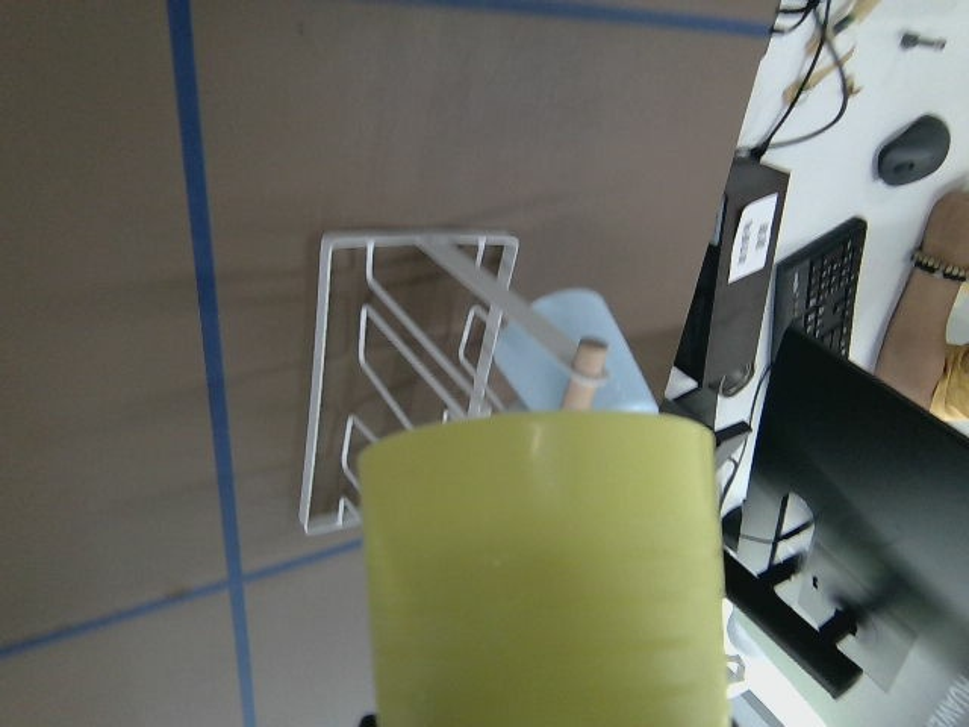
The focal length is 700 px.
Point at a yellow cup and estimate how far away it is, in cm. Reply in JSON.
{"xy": [542, 546], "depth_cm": 10.8}
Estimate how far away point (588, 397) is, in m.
0.323
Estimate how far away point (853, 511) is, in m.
0.654
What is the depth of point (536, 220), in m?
0.482
